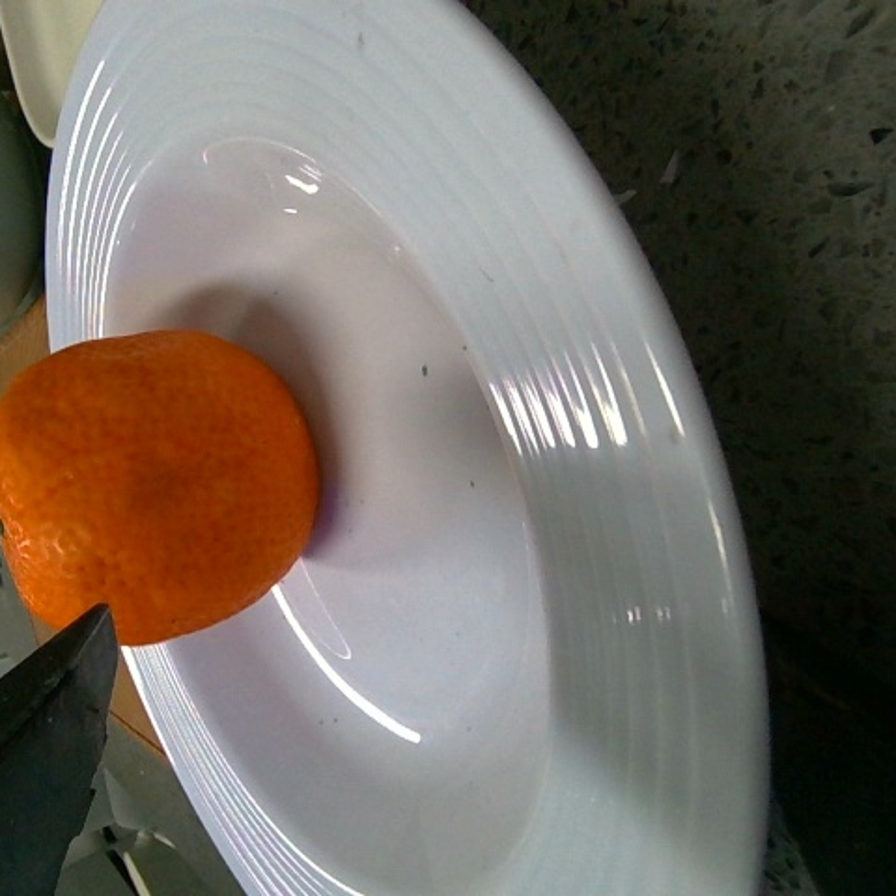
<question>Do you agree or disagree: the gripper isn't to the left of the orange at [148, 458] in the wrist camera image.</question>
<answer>agree</answer>
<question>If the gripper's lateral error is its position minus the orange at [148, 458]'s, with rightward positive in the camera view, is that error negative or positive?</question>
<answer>positive</answer>
